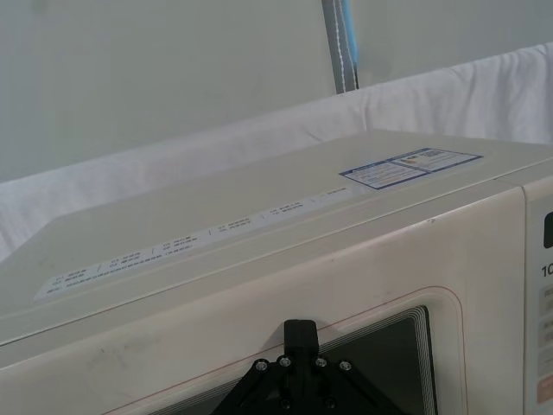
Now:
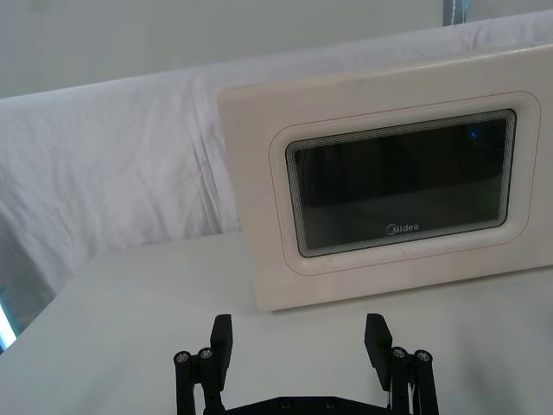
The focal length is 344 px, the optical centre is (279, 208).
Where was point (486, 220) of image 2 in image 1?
out of view
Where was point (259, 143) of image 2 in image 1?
out of view
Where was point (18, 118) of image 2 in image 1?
out of view
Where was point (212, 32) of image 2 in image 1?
[55, 109]
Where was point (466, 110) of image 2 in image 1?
[348, 330]
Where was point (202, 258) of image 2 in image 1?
out of view
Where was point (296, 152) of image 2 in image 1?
out of view
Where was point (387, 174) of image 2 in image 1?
out of view
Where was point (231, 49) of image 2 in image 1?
[84, 128]
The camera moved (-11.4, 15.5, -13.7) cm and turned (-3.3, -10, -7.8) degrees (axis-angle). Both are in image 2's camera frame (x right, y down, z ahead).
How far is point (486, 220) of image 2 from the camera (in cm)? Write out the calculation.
Match in image 1: out of view, so can't triangulate
Estimated depth ≈ 36.8 cm
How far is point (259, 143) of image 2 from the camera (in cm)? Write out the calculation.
Match in image 1: out of view, so can't triangulate
Estimated depth ≈ 31.2 cm
